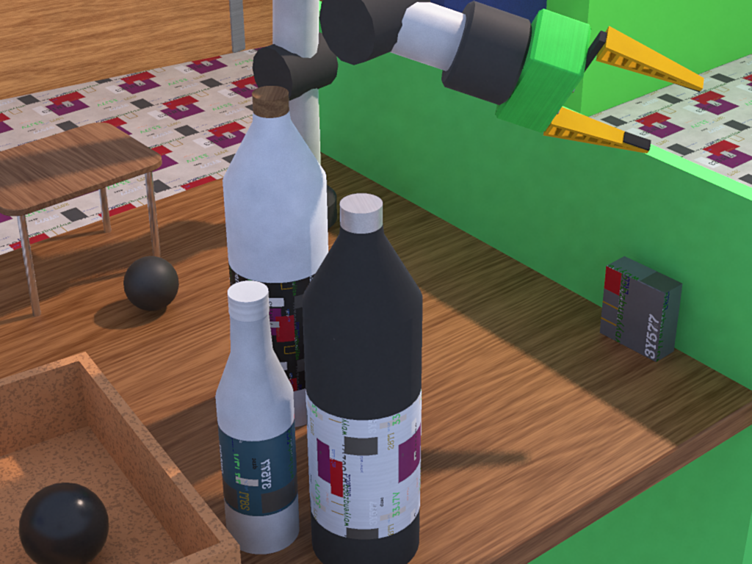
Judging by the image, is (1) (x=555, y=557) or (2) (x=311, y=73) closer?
(2) (x=311, y=73)

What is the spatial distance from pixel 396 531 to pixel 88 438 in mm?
325

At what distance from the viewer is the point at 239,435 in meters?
1.04

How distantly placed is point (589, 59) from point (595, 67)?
216.1 centimetres

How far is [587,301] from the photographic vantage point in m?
1.42

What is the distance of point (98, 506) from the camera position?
3.486ft

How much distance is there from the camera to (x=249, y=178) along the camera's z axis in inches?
44.19

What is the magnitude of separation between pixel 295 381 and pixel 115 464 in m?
0.17

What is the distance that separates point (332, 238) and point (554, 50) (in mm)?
506

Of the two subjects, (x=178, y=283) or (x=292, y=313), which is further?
(x=178, y=283)

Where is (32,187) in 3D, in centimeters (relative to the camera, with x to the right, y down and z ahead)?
(-34.6, -9.5, 136.8)

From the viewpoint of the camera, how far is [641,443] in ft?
3.99

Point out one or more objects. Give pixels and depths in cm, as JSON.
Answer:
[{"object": "ball", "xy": [64, 525], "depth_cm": 103.8}]

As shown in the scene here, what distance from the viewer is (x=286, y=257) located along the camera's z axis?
45.18 inches

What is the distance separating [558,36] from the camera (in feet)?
3.61

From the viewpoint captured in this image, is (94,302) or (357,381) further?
(94,302)

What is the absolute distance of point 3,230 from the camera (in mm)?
2808

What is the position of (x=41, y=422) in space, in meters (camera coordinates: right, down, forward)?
(-0.298, 0.125, 1.210)
